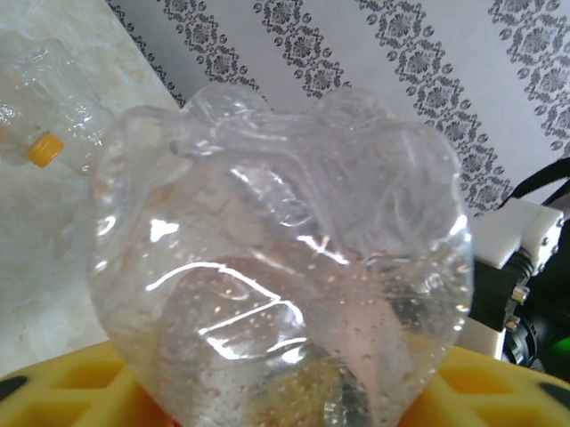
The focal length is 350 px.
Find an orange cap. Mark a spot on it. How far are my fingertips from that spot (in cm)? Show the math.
Where the fingertips would meet: pixel (282, 344), depth ≈ 9.4 cm
Orange cap: pixel (48, 146), depth ≈ 30.7 cm
Forward = object depth - fingertip depth = 30.7 - 9.4 = 21.3 cm
Right of the fingertips ≈ -20.5 cm
Down from the fingertips ≈ -9.6 cm
Total distance = sqrt(forward^2 + right^2 + down^2) = sqrt(21.3^2 + (-20.5)^2 + (-9.6)^2) = 31.1 cm
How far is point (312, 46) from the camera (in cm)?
54.7
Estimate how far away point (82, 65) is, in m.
0.438
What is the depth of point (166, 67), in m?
0.630
